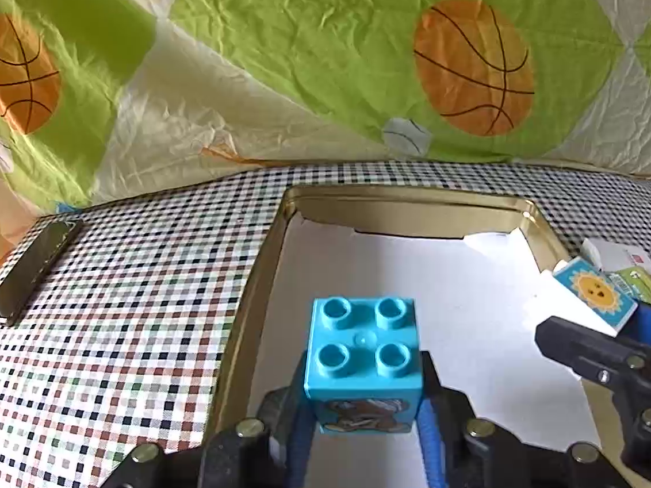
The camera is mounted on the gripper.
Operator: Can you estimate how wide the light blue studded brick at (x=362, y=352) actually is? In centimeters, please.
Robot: 3.1 centimeters.
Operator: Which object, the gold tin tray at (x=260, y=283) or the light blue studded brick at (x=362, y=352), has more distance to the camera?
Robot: The gold tin tray.
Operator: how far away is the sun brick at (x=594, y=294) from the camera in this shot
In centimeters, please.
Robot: 12.2 centimeters.
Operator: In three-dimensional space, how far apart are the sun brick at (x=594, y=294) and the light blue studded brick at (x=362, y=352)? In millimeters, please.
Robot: 99 millimeters.
